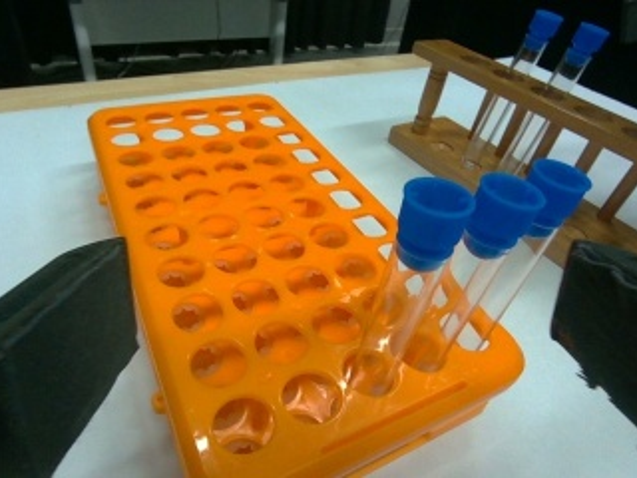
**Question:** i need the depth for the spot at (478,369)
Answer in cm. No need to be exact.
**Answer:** 15

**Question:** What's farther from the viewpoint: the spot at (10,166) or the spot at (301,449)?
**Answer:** spot at (10,166)

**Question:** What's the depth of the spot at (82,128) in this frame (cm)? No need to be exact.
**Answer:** 33

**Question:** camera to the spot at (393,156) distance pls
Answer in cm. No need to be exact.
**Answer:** 37

